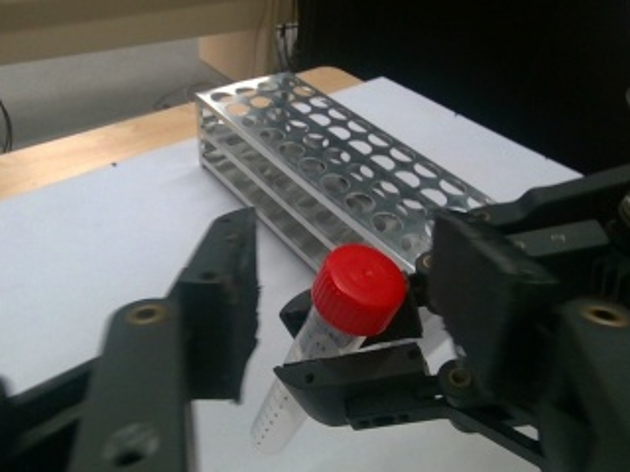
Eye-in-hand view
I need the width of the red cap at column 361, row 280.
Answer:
around 2.0 centimetres
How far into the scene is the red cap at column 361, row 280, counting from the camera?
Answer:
around 10.0 centimetres
